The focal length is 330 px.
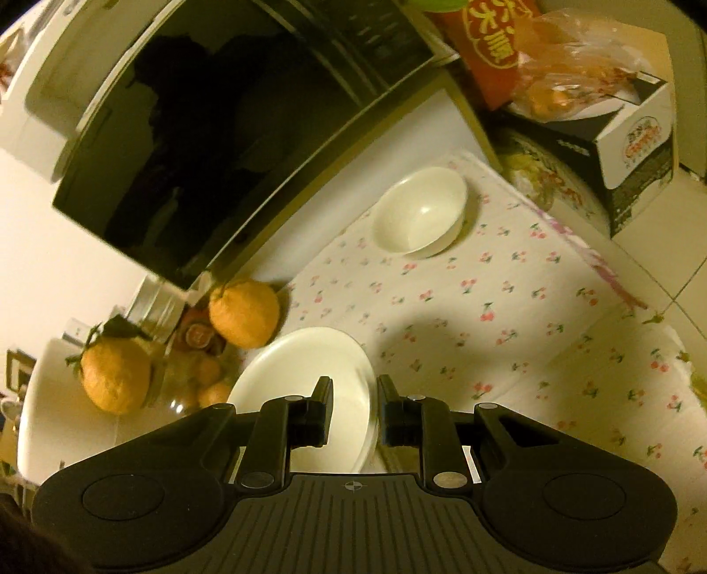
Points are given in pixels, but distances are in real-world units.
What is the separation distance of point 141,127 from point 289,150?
6.70 inches

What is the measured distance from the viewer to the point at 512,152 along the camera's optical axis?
1.907ft

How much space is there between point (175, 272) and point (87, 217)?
14.6 centimetres

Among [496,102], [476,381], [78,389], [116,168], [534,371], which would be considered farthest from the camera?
[496,102]

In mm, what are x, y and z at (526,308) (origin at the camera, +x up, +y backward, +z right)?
(-2, -241, 138)

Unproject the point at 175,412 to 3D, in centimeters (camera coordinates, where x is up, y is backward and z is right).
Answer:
(-14.6, -38.8, -24.6)

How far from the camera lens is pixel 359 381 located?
15.6 centimetres

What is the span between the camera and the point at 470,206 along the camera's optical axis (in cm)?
32.4

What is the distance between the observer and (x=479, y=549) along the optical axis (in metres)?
0.038

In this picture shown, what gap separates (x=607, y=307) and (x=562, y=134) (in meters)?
0.349

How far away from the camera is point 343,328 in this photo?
1.198ft

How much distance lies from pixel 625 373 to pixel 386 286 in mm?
250

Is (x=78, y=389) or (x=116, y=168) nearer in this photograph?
(x=116, y=168)

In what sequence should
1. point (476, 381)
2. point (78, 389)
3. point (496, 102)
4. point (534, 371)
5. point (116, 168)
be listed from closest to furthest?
point (534, 371) → point (476, 381) → point (116, 168) → point (78, 389) → point (496, 102)

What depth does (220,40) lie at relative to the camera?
0.720 feet

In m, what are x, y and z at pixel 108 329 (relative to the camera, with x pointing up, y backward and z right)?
(-0.029, -0.324, -0.304)

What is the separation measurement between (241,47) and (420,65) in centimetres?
19.3

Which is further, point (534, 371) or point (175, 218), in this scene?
point (175, 218)

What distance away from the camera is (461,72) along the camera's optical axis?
44.6 cm

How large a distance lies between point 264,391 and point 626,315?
25.6 centimetres

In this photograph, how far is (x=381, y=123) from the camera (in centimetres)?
37.6

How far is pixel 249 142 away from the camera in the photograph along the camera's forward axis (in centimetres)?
30.8
